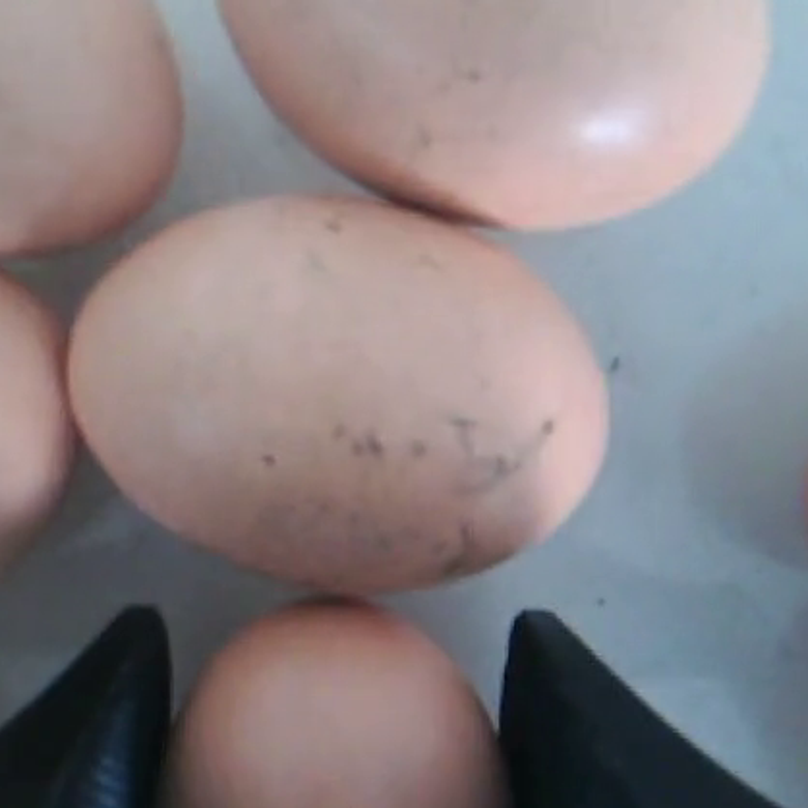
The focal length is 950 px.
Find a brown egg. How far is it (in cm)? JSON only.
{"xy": [333, 791], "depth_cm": 8.6}
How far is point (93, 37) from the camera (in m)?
0.089
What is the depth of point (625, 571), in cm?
13.5
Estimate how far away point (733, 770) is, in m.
0.137
